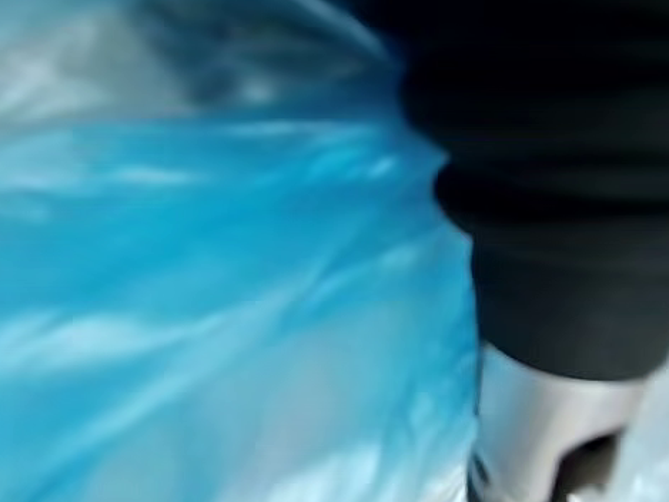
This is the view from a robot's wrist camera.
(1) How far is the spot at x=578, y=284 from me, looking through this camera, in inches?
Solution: 5.9 in, roughly.
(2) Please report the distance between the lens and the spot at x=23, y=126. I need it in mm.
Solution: 160 mm or so.
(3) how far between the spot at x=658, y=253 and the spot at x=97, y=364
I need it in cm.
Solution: I'd say 23.3 cm.
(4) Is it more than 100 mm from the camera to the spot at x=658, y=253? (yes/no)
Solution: Yes
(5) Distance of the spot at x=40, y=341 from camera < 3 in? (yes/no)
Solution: No
